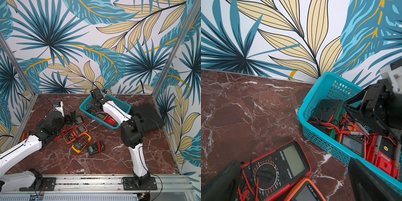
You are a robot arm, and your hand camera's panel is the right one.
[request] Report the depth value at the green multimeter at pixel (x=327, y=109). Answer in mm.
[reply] 401 mm from the camera.
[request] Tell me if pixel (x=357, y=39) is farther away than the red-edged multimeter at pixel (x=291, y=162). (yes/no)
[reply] Yes.
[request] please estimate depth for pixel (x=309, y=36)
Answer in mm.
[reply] Maybe 422 mm.
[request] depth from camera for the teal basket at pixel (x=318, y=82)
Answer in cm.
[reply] The teal basket at pixel (x=318, y=82) sits about 37.9 cm away.
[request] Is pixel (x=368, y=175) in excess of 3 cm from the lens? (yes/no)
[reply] Yes.
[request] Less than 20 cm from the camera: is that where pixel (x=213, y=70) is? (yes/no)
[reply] No.
